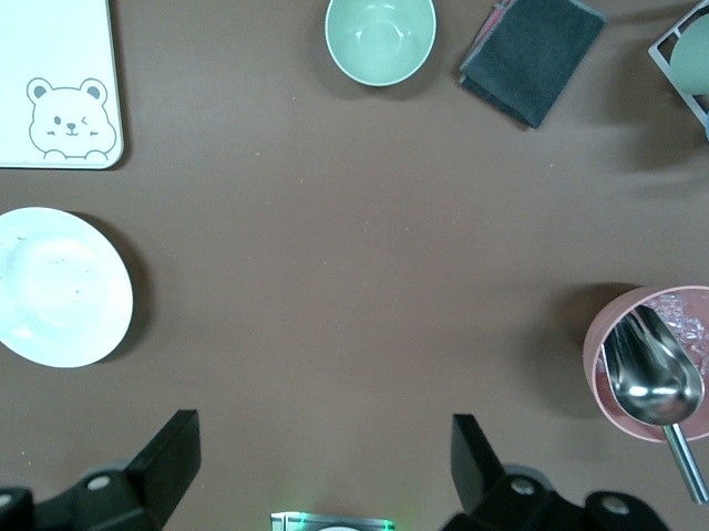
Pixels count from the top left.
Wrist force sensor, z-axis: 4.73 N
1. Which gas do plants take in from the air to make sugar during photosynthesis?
Carbon dioxide
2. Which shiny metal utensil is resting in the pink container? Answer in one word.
Spoon
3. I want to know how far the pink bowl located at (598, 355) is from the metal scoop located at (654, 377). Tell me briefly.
That's roughly 6.5 cm.
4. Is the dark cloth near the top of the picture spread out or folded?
It's folded
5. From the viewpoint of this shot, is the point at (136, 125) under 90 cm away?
yes
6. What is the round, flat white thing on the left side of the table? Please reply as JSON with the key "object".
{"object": "plate"}
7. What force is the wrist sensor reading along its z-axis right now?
4.73 N
